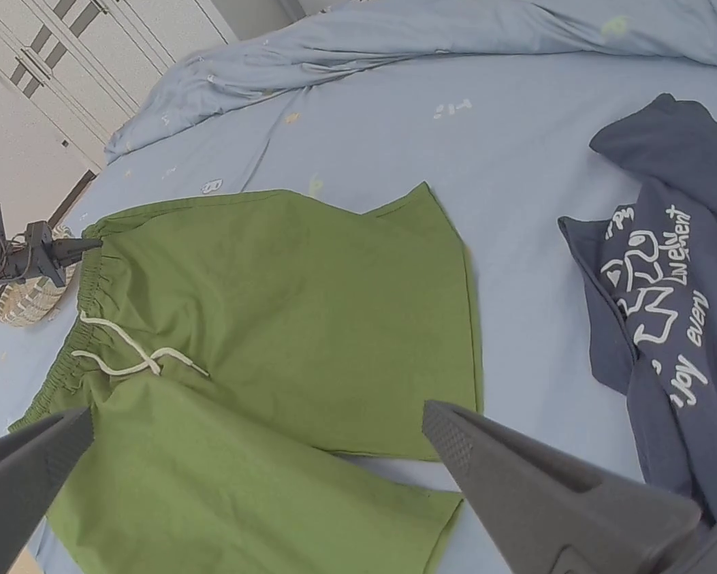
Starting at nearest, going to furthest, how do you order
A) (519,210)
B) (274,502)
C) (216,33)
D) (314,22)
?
(274,502)
(519,210)
(314,22)
(216,33)

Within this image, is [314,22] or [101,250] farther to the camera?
[314,22]

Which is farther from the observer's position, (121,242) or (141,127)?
(141,127)

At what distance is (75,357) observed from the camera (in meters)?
0.380

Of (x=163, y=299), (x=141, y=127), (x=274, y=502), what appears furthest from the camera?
(x=141, y=127)

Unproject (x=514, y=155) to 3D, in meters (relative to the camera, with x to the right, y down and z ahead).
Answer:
(0.166, -0.127, 0.350)

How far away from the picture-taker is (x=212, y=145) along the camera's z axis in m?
0.678

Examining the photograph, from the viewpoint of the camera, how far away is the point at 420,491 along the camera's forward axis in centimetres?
22.3

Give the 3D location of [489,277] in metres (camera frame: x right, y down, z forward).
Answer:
(0.107, -0.006, 0.294)

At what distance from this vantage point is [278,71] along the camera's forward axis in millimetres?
651

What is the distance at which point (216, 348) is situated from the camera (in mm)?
346

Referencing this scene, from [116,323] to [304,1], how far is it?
66.54 inches

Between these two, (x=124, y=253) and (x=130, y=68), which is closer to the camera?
(x=124, y=253)

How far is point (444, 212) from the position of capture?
13.61 inches

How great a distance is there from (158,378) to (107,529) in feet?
0.518

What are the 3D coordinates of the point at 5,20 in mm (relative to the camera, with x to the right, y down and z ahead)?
(-1671, -1336, 836)

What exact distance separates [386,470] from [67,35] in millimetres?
1978

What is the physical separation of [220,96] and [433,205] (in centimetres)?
68.5

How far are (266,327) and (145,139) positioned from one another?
3.084 ft

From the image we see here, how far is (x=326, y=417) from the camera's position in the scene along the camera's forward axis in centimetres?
27.2

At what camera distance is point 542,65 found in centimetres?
41.0

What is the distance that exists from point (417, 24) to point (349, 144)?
24.1 centimetres

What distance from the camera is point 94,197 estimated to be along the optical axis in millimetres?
858
